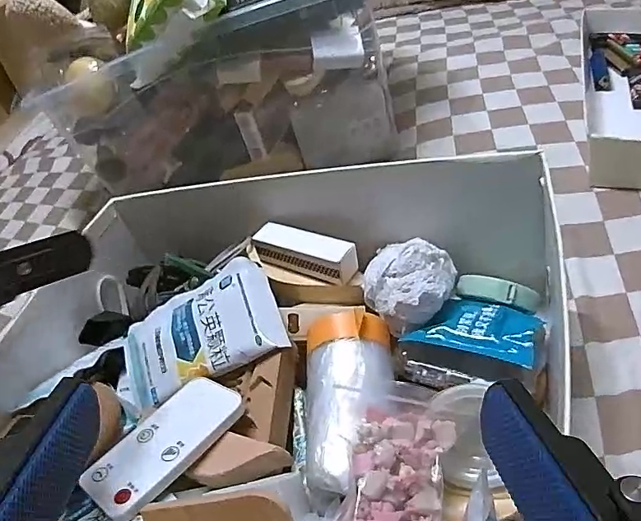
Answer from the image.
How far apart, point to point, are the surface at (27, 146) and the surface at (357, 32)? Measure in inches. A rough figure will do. 28in
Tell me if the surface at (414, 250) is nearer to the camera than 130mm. no
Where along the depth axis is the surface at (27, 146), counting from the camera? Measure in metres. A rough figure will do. 0.83m
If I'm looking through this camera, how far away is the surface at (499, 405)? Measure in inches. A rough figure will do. 4in
